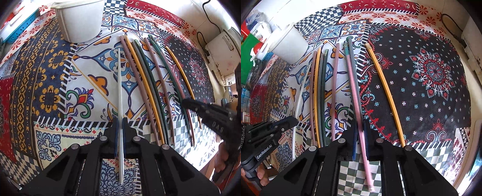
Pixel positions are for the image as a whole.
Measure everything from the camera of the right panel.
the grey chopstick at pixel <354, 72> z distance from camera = 16.1 centimeters
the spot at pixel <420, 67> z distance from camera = 14.0 centimeters
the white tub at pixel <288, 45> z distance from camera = 17.0 centimeters
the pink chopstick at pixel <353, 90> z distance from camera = 14.9 centimeters
